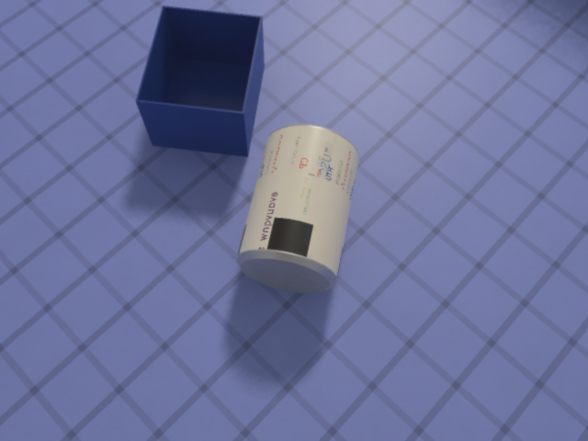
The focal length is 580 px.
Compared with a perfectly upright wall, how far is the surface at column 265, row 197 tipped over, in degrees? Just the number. 49
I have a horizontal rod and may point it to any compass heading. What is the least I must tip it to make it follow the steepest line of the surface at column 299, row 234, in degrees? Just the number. 10
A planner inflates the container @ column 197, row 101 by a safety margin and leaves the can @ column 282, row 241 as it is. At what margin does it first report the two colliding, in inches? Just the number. 0.8
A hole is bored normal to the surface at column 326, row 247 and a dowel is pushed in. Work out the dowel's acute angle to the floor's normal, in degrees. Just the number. 44
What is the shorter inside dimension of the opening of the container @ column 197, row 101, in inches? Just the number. 3.2
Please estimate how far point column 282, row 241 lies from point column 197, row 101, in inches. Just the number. 7.7
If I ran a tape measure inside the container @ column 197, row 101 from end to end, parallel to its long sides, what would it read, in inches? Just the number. 3.7
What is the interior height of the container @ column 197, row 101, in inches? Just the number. 2.5
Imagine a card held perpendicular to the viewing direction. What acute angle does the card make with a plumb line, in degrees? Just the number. 66
